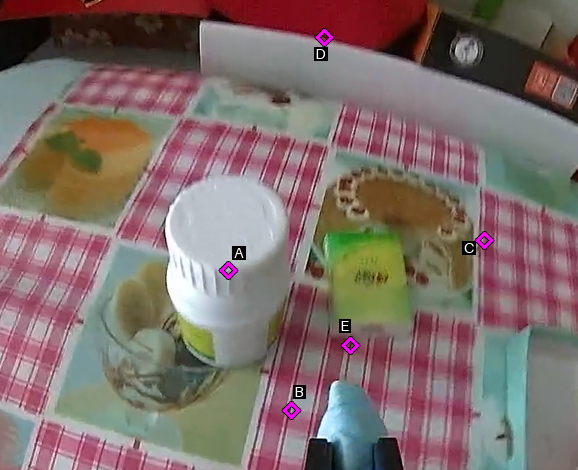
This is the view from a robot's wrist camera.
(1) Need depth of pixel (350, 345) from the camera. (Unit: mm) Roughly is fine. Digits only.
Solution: 267
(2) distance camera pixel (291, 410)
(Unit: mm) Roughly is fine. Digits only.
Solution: 239
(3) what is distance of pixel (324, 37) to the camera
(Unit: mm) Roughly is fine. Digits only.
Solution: 411
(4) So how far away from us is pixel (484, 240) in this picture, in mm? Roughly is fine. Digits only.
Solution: 323
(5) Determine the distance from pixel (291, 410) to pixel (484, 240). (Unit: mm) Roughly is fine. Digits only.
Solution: 194
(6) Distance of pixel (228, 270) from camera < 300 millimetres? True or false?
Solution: true
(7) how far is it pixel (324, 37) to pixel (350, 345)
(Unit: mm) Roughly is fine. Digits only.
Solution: 294
